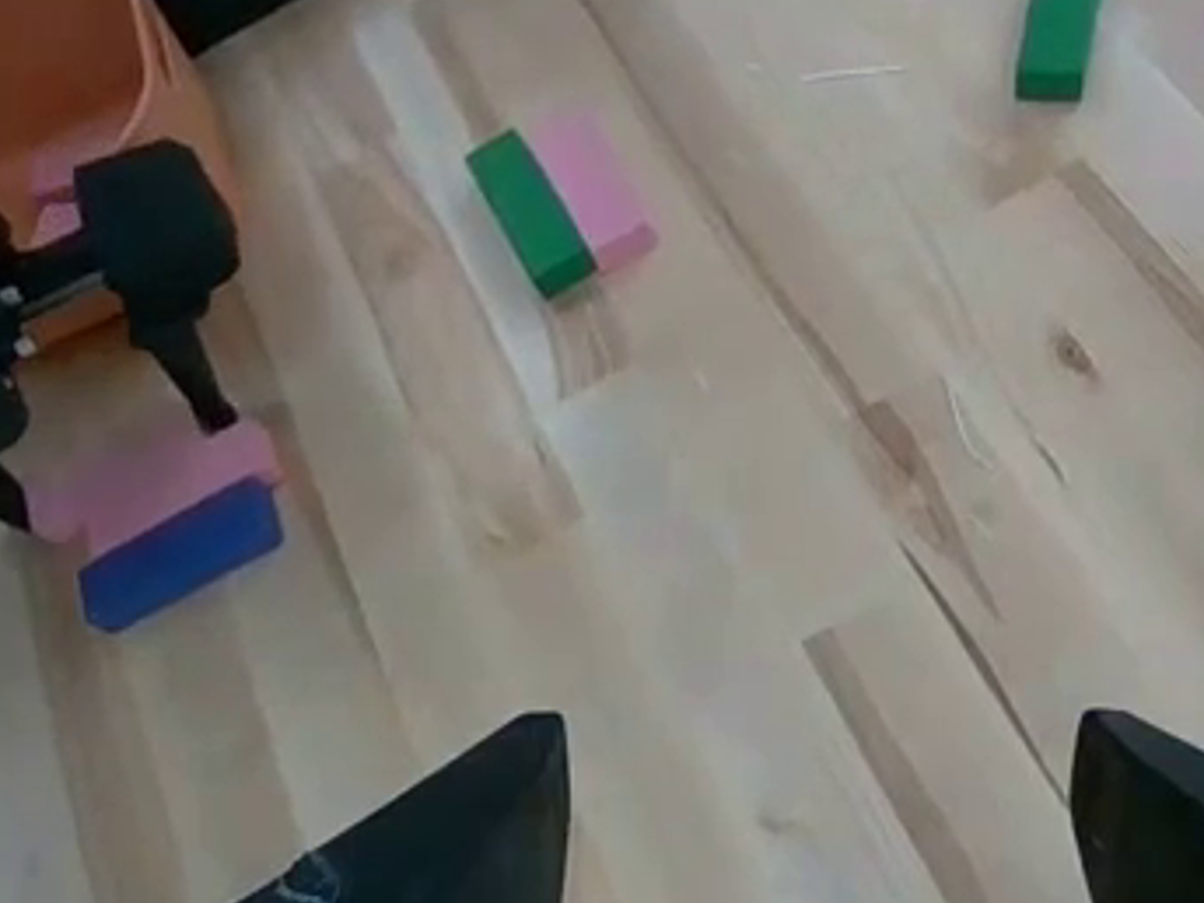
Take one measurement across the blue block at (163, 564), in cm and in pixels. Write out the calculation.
Real size ≈ 7.8 cm
Opposite edges: (85, 607), (273, 506)
Size in pixels = sqrt((273 - 85)^2 + (607 - 506)^2) = 213 px
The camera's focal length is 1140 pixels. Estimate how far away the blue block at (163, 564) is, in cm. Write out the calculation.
Depth = focal length * real size / size in pixels = 1140 * 7.8 / 213 = 41.7 cm
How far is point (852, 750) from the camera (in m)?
0.350
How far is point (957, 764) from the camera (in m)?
0.341
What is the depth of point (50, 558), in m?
0.444
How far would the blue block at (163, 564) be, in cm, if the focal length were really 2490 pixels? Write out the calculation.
Depth = focal length * real size / size in pixels = 2490 * 7.8 / 213 = 91.2 cm
